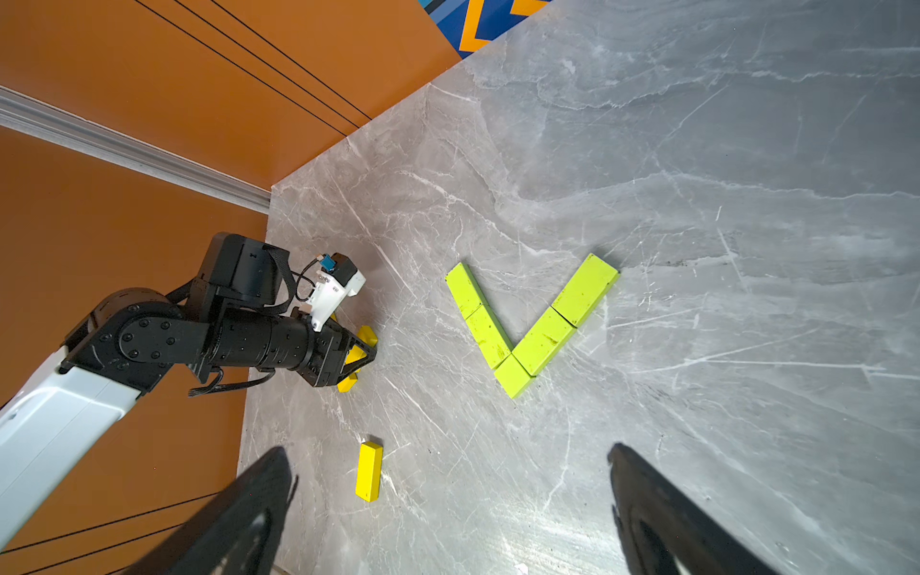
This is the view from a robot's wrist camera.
<question>In the direction the gripper is pointing, how far off is the yellow corner block seen at (551, 332)? Answer in a sentence.</question>
<answer>That'd be 19.7 centimeters.</answer>
<question>The yellow brick seen at (487, 330) closer than 17 centimeters to the fingertips?</question>
<answer>No.</answer>
<question>From the jaws, how far left or right is the yellow corner block seen at (551, 332)? Tell me briefly.</question>
<answer>Something like 9.6 centimeters to the right.</answer>
